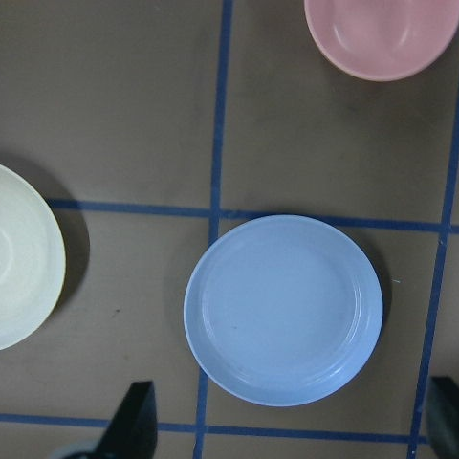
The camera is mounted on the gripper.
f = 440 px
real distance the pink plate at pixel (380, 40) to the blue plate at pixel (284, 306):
0.280 m.
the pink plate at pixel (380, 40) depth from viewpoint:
0.424 m.
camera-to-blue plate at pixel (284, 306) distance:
0.469 m.
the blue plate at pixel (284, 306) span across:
0.202 m.
